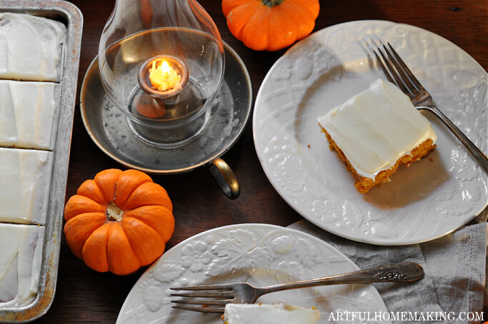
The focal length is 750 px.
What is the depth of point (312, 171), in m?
0.607
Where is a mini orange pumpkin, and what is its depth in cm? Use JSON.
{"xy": [118, 220], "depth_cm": 54.5}
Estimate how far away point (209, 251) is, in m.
0.567
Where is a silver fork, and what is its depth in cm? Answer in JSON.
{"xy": [251, 292], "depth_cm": 55.5}
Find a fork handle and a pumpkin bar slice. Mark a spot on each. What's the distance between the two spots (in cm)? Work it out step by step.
Fork handle: at (359, 277), depth ≈ 55.2 cm
Pumpkin bar slice: at (378, 133), depth ≈ 59.0 cm
Offset across the image ≈ 10.9 cm
Depth offset = 59.0 − 55.2 = 3.8 cm
Total distance = √(offset across the image² + depth offset²) = √(10.9² + 3.8²) = 11.5 cm
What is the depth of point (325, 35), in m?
0.645
